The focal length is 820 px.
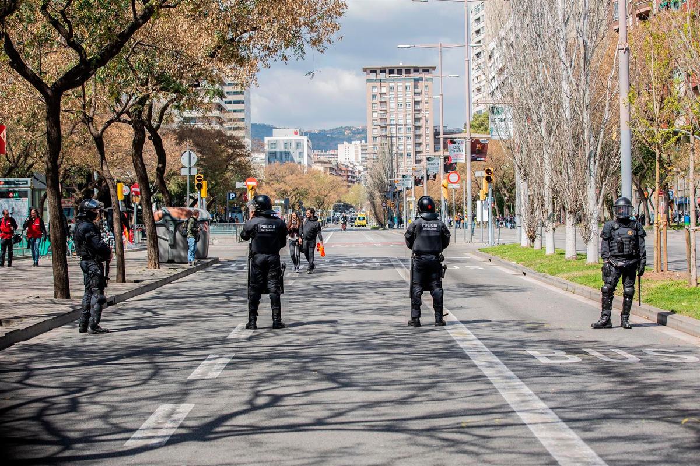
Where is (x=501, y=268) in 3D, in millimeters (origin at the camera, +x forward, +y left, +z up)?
(24172, -4474, -1060)

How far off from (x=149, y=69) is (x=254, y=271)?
1027 centimetres

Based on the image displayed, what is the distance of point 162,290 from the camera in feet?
59.6

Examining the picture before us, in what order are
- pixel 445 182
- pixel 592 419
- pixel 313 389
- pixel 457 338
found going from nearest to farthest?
pixel 592 419, pixel 313 389, pixel 457 338, pixel 445 182

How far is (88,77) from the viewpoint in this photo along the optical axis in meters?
15.1

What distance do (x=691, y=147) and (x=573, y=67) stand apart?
25.7 feet

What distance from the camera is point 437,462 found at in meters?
4.82

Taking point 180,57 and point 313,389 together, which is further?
point 180,57

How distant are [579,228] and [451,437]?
16918 mm

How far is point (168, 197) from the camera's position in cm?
2781

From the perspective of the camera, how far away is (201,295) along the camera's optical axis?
1658cm

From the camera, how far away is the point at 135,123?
872 inches

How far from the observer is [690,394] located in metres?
6.72

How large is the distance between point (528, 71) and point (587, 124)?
3146 mm

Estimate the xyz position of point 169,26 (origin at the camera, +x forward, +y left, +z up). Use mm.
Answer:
(19016, 4197, 4808)

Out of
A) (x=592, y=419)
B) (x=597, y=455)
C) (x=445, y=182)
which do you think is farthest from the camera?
(x=445, y=182)

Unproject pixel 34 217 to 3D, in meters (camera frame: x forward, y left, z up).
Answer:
(25.73, 9.92, 0.49)

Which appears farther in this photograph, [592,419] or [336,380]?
[336,380]

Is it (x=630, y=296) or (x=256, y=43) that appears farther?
(x=256, y=43)

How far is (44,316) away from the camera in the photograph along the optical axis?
1216 cm

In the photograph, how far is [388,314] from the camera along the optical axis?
12773 millimetres

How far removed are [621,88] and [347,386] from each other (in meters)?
11.7

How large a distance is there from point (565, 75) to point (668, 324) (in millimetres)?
12151
